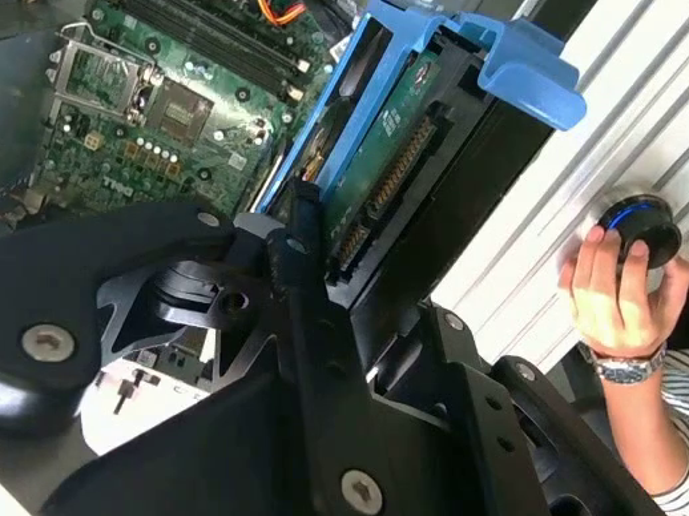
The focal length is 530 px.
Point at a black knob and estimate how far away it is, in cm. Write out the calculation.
Location: (636, 226)
Edge pixels: (623, 198), (662, 265)
Apparent size = √((662 − 623)² + (265 − 198)²) = 78 px
Physical size ≈ 6.6 cm
Depth = focal length × physical size ÷ apparent size = 530 × 6.6 ÷ 78 = 44.8 cm
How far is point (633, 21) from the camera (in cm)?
39.8
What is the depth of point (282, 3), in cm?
35.5
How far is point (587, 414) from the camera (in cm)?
66.1
